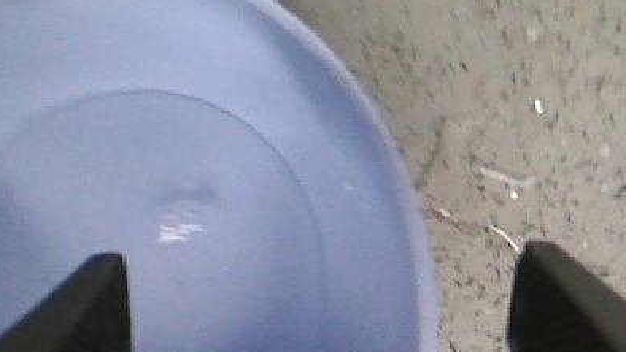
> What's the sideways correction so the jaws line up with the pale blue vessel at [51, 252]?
7.3 cm to the left
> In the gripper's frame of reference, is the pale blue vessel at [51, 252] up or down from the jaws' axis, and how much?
4.2 cm down
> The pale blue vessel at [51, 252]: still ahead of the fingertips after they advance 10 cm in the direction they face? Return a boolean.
False
